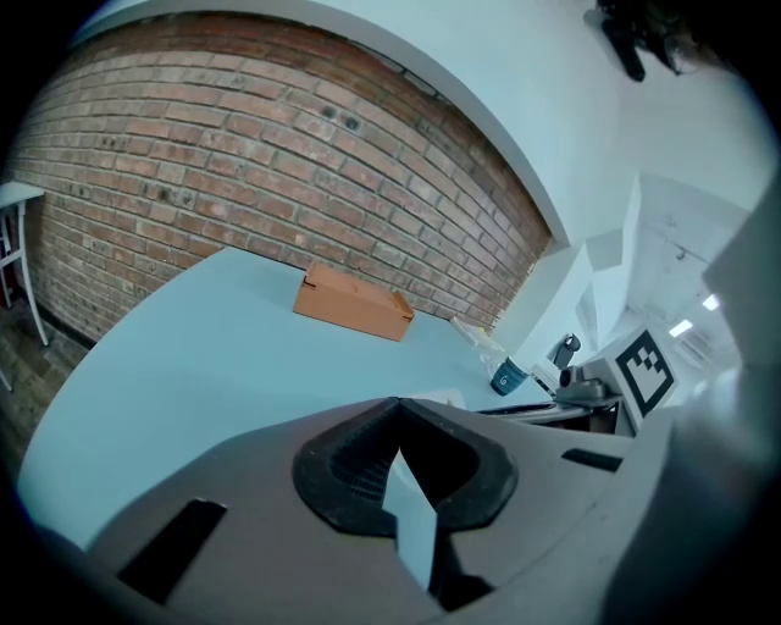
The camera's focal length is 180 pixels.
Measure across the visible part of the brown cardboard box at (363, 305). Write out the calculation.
Actual size ≈ 23.1 cm
Opposite edges: (302, 285), (411, 322)
Apparent size = √((411 - 302)² + (322 - 285)²) = 115 px
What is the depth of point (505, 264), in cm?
76.5
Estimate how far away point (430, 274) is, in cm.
66.2
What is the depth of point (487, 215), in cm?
61.1
